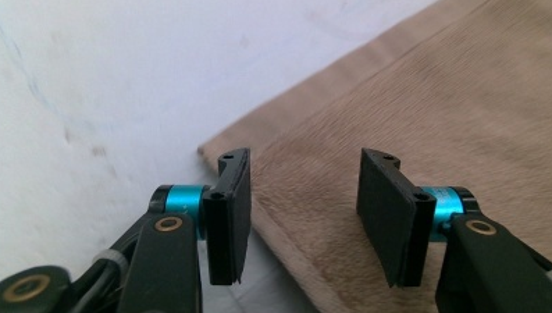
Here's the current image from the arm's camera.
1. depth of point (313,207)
3.9 inches
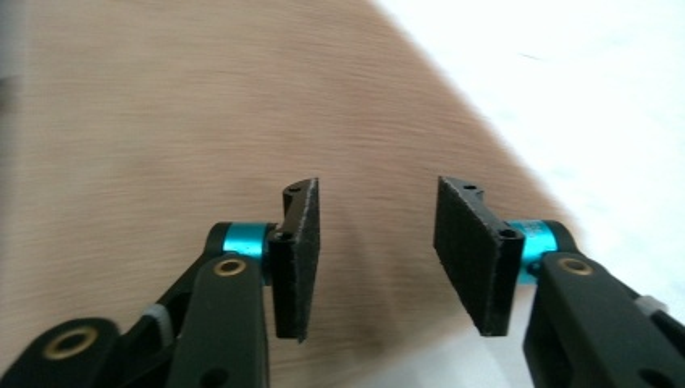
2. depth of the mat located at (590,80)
7.0 inches
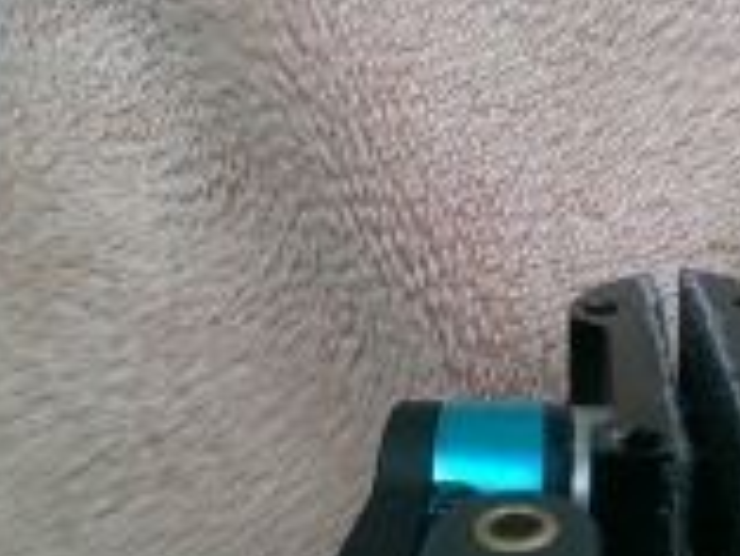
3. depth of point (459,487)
3.6 inches
